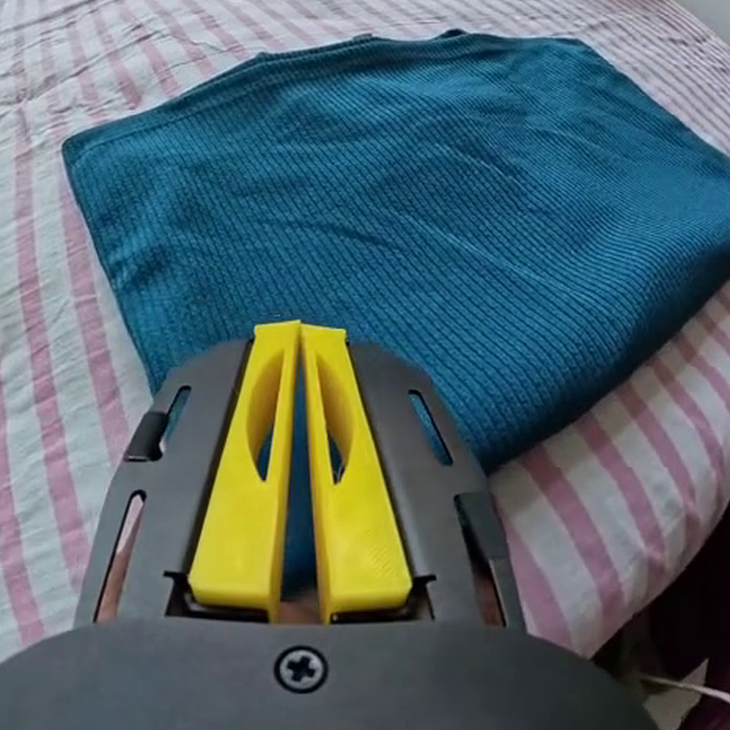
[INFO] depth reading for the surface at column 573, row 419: 22.9 centimetres
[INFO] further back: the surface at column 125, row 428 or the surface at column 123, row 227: the surface at column 123, row 227
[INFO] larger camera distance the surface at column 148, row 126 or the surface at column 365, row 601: the surface at column 148, row 126
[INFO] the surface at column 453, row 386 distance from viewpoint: 21.4 centimetres
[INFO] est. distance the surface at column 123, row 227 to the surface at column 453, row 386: 22.8 centimetres
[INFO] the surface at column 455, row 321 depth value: 24.3 centimetres
